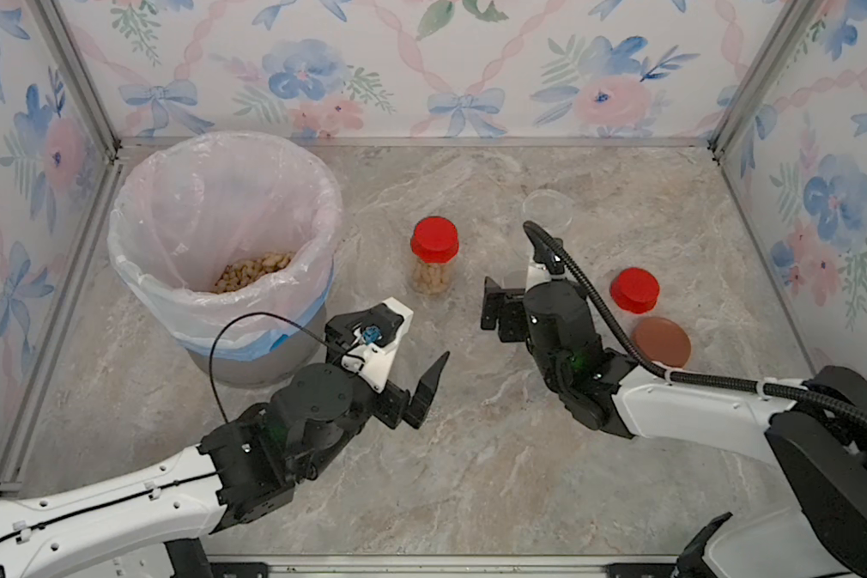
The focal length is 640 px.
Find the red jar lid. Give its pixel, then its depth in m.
(635, 289), 1.013 m
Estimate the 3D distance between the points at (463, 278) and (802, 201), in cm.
56.6
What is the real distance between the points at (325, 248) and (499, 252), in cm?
43.6
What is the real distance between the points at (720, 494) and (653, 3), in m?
0.734
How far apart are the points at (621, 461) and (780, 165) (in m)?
0.599
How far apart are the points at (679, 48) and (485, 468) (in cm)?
77.3
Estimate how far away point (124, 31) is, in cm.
108.3
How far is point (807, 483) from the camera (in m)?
0.462
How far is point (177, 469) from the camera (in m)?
0.546
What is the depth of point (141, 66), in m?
1.133
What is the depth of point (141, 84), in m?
1.165
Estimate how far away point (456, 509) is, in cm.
82.4
